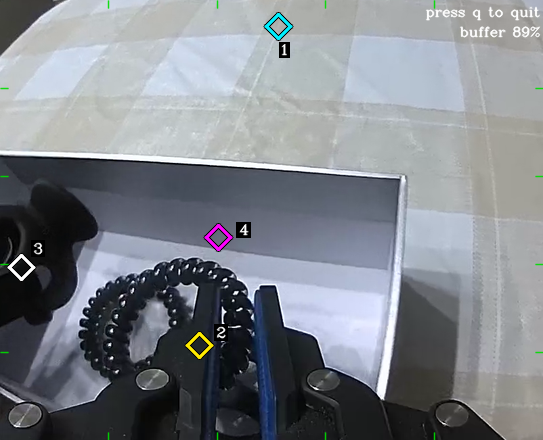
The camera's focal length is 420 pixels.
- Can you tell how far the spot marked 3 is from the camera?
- 119mm
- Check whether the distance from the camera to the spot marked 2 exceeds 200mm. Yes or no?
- no
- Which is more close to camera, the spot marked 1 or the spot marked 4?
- the spot marked 4
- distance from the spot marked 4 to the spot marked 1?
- 202mm
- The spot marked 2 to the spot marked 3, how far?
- 72mm
